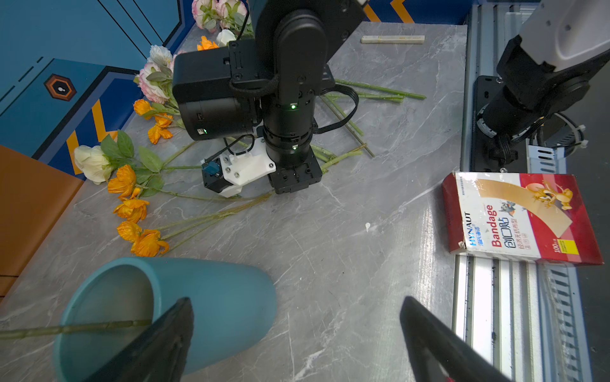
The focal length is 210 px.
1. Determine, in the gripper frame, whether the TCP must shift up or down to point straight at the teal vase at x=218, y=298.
down
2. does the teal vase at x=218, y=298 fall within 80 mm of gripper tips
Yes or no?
no
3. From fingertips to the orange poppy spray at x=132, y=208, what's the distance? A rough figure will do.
411 mm
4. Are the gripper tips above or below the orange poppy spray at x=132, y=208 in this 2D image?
below
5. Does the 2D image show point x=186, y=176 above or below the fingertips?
above
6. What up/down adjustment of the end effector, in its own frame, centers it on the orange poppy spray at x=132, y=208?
down: 116 mm
